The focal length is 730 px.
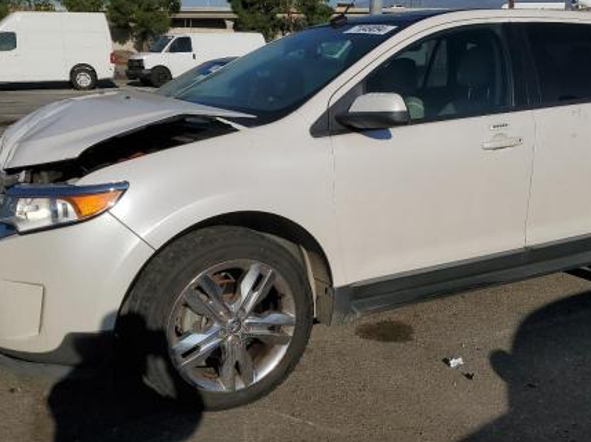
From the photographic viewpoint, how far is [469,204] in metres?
3.82

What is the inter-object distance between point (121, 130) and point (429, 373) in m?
1.95

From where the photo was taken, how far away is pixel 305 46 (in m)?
4.29

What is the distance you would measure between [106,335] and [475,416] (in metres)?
1.68

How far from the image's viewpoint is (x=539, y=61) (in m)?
4.15

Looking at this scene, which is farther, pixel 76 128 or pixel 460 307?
pixel 460 307

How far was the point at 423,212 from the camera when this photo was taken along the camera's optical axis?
368 cm

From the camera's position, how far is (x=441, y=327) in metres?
4.36

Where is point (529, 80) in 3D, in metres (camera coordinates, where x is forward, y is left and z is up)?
(4.07, -1.33, 0.80)

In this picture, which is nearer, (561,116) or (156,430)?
(156,430)

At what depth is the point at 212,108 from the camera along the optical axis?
378 centimetres

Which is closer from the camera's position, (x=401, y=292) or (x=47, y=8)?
(x=401, y=292)

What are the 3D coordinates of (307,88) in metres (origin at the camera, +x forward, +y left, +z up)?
(3.65, -0.06, 0.66)

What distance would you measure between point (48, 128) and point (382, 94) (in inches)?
63.7

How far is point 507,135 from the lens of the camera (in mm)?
3902

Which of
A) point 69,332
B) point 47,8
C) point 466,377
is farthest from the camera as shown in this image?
point 47,8

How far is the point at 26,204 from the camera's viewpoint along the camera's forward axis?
303 centimetres

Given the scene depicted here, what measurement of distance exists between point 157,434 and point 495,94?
2489mm

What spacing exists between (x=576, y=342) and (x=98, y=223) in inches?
108

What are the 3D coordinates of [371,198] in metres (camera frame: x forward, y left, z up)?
(3.53, -0.37, 0.11)

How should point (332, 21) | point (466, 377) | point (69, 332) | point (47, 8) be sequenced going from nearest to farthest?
point (69, 332) → point (466, 377) → point (332, 21) → point (47, 8)

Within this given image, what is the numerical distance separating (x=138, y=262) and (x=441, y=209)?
1584 millimetres

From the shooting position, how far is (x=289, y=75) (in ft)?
13.0
